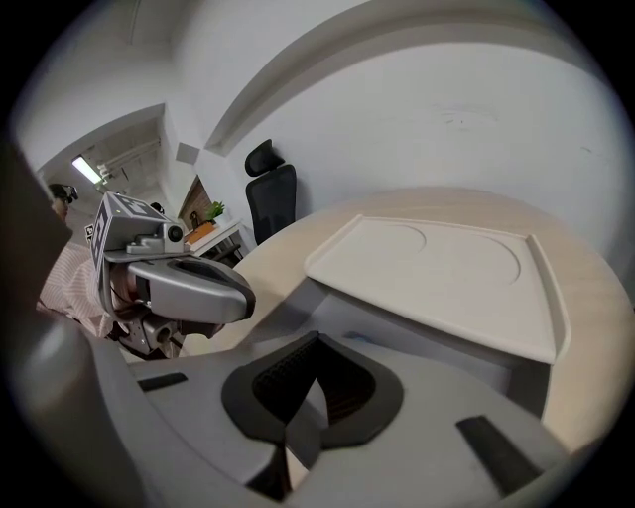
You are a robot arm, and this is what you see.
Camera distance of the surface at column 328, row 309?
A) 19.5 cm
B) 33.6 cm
A)
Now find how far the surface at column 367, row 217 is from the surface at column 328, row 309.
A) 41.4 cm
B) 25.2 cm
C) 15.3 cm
C)
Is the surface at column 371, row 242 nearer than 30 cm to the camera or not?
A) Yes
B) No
A)
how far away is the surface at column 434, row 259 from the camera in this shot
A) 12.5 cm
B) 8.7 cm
A)
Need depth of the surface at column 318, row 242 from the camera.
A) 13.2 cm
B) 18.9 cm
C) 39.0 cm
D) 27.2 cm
C)
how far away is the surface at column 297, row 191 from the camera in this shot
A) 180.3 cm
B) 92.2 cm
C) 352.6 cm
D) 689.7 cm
B)
